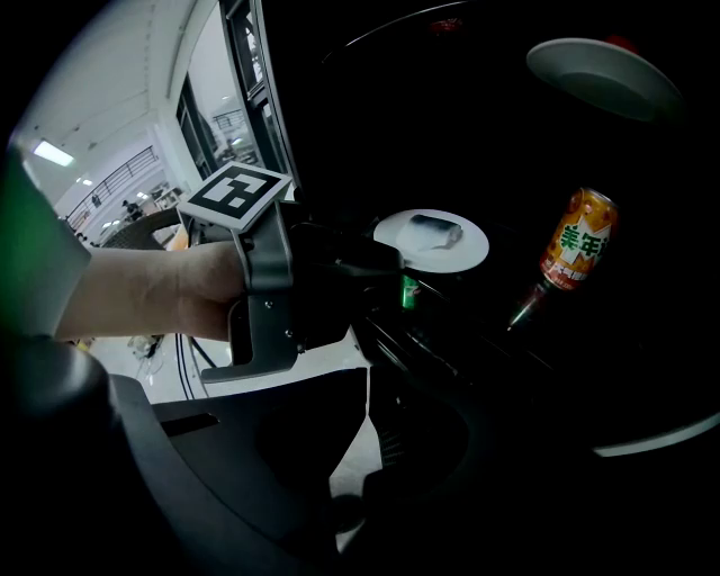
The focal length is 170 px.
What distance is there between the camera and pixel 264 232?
89mm

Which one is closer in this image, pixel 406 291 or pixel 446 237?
pixel 446 237

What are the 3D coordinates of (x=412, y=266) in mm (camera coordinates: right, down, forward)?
(48, -24, 182)

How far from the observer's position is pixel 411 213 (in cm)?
25.3

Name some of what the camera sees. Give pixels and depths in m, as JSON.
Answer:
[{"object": "plate", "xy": [467, 250], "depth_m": 0.184}]

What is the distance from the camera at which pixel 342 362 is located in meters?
0.58

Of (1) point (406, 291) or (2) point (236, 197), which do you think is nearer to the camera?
(2) point (236, 197)

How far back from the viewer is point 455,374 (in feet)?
1.45

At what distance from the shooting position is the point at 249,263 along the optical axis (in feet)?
0.27

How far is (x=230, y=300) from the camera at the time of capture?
3.52 inches

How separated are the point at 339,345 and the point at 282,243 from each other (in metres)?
0.59

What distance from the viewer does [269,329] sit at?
94mm

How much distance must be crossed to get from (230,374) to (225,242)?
0.08 m

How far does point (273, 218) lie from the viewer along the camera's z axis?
93 mm

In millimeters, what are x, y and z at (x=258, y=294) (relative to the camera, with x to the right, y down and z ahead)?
(-66, 4, 91)

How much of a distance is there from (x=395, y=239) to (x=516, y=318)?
232mm

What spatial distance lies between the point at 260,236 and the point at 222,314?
56 mm

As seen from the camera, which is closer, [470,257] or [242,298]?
[242,298]
